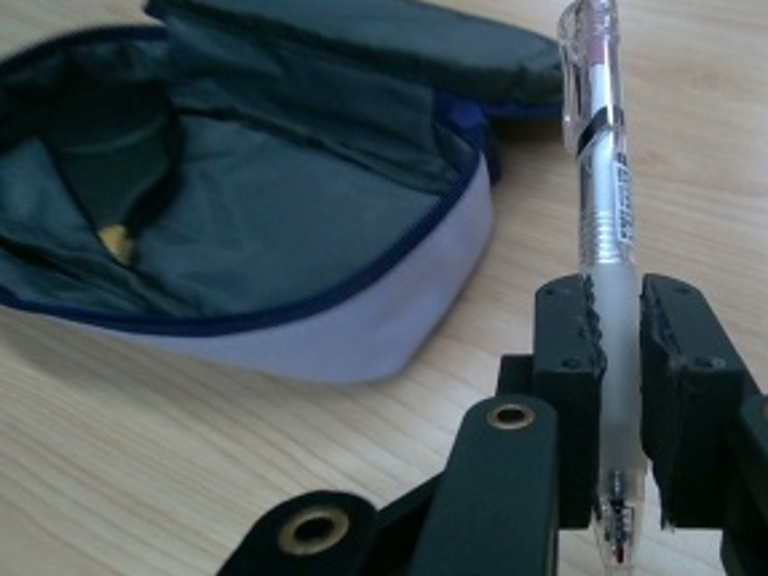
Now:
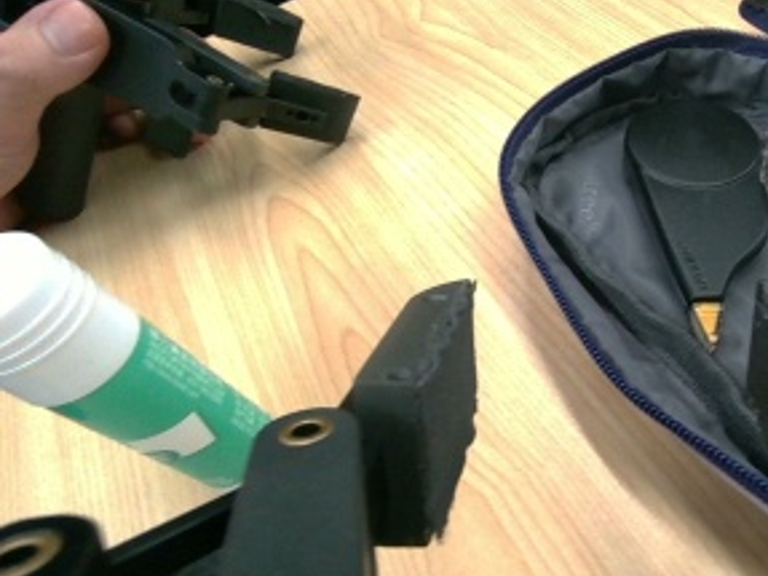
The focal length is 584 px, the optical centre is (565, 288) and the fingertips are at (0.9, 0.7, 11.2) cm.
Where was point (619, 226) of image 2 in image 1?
[50, 200]
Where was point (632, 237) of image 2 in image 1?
[64, 203]
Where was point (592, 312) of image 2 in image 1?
[17, 271]
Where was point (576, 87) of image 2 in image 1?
out of view
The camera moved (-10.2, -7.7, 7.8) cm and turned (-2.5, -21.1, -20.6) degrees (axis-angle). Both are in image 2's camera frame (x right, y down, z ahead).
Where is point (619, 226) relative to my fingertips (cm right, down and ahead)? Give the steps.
Match in image 1: (50, 200)
Lens distortion: small
Without the rotation = (50, 200) rotated by (2.5, 21.1, 20.6) degrees = (394, 83)
Disparity in x = 394 - 619 = -225 px
Pixels from centre = 394 - 565 = -171 px
Depth = (focal length × move right - pixels from centre × move ahead) / disparity = (584 × (-10.2) - (-171) × 7.8) / (-225) = (-5956.8 - (-1333.8)) / (-225) = -4623 / (-225) = 20.5 cm
Right of the camera = (x - centre x) × depth / focal length = (619 - 565) × 20.5 / 584 = 1.9 cm
Down from the camera = (y - centre y) × depth / focal length = (226 - 288) × 20.5 / 584 = -2.2 cm
From the fingertips = (right, down, depth) - fingertips = (1.9, -2.2, 20.5) - (0.9, 0.7, 11.2) = (1.0, -2.9, 9.3) cm
Between the fingers? no
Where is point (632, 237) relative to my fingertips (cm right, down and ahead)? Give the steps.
Match in image 1: (64, 203)
Lens distortion: small
Without the rotation = (64, 203) rotated by (2.5, 21.1, 20.6) degrees = (402, 88)
Disparity in x = 402 - 632 = -230 px
Pixels from centre = 402 - 565 = -163 px
Depth = (focal length × move right - pixels from centre × move ahead) / disparity = (584 × (-10.2) - (-163) × 7.8) / (-230) = (-5956.8 - (-1271.4)) / (-230) = -4685.4 / (-230) = 20.4 cm
Right of the camera = (x - centre x) × depth / focal length = (632 - 565) × 20.4 / 584 = 2.3 cm
Down from the camera = (y - centre y) × depth / focal length = (237 - 288) × 20.4 / 584 = -1.8 cm
From the fingertips = (right, down, depth) - fingertips = (2.3, -1.8, 20.4) - (0.9, 0.7, 11.2) = (1.4, -2.5, 9.2) cm
Between the fingers? no
